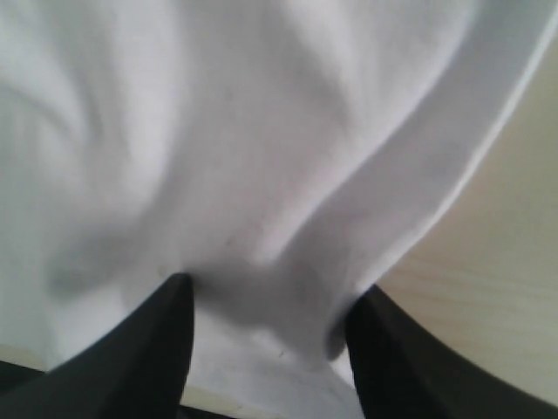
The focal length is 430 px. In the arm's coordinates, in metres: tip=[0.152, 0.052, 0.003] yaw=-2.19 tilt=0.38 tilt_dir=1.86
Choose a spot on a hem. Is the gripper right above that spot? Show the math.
Hem: pixel (288, 305)
Where the gripper would land: (279, 293)
Error right in the image ≈ 0.003 m
Error up in the image ≈ -0.004 m
Image right, in the arm's axes = (cos(yaw), sin(yaw)) = (cos(-2.19), sin(-2.19)) = (-0.580, -0.814)
Image up, in the arm's axes = (-sin(yaw), cos(yaw)) = (0.814, -0.580)
Move = error right × image right + error up × image up = 0.003 × (-0.580, -0.814) + (-0.004) × (0.814, -0.580) = (-0.005, 0.000) m
Goal = tip + move = (0.152, 0.052) + (-0.005, 0.000) = (0.147, 0.052) m
Distance to move = √((-0.005)² + 0.000²) = 0.005 m
Lined up (within 0.02 m)? 0.005 < 0.02, so yes
